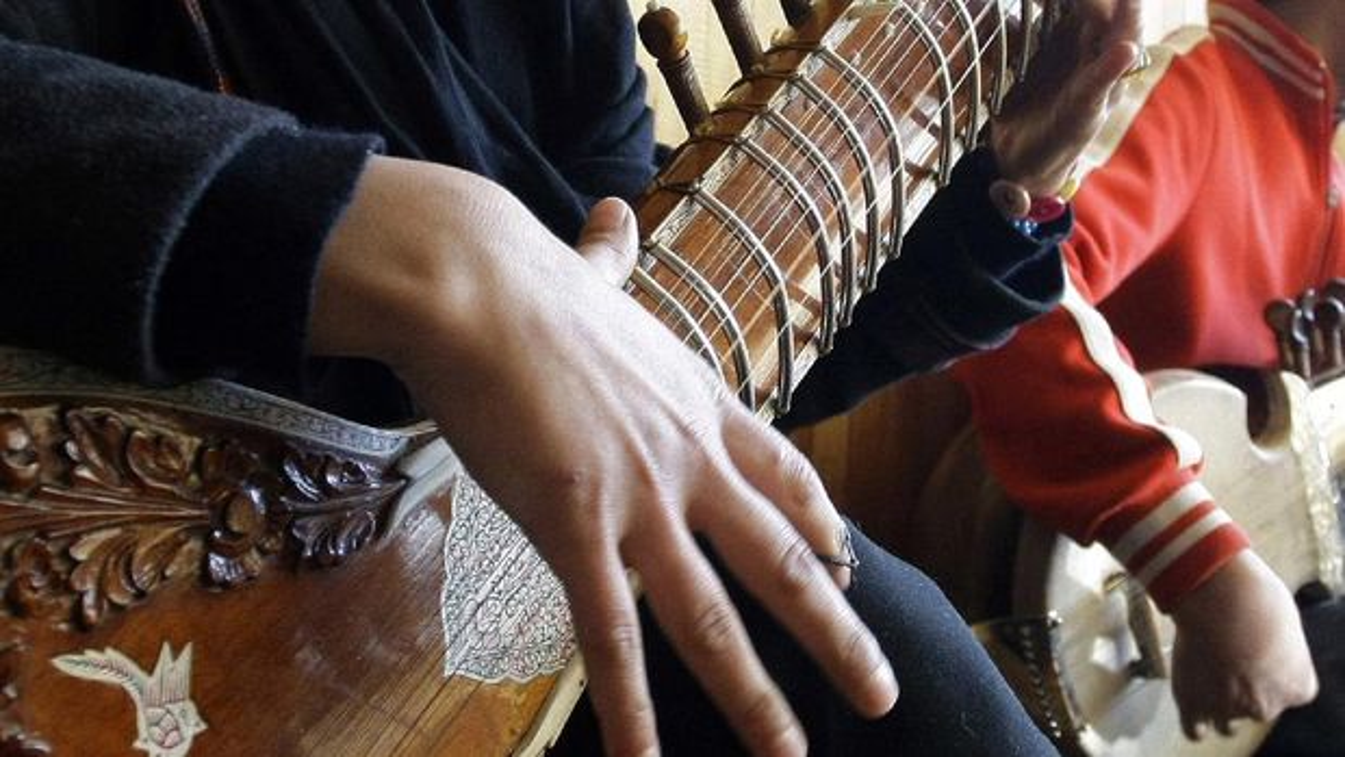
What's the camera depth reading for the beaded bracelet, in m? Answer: Close to 1.44 m.
